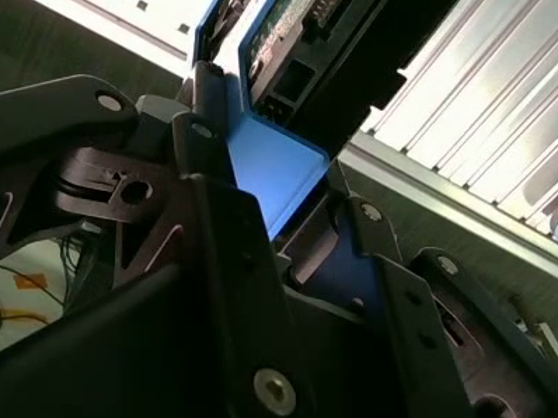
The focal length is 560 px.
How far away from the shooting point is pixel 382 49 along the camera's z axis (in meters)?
0.124

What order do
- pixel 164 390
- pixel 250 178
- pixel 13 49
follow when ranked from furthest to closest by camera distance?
pixel 13 49 > pixel 250 178 > pixel 164 390

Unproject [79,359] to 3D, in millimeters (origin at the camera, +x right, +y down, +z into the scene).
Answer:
(-23, 18, 64)

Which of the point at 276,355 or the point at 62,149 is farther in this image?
the point at 62,149

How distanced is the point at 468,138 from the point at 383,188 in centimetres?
103.3

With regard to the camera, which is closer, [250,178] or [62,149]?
[62,149]

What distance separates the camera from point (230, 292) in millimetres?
78

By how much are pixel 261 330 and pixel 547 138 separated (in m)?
0.545

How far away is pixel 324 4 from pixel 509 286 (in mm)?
1854

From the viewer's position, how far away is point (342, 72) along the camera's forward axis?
12.8cm

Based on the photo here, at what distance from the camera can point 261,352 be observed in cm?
7.2

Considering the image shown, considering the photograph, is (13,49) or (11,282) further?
(11,282)

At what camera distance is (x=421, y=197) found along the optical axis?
22.75 inches

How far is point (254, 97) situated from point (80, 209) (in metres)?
0.053

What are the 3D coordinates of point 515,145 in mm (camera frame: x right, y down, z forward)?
(224, -62, 551)

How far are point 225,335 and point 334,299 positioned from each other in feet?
0.163

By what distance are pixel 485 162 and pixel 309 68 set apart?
0.471 metres

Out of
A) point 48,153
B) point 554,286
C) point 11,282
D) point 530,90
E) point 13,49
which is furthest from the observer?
point 554,286

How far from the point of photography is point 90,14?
438mm

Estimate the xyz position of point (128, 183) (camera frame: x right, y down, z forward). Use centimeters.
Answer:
(-3.0, -0.5, 10.9)

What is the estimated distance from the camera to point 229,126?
0.135 metres

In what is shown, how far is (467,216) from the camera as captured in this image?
596 millimetres

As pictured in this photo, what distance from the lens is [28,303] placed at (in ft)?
4.985
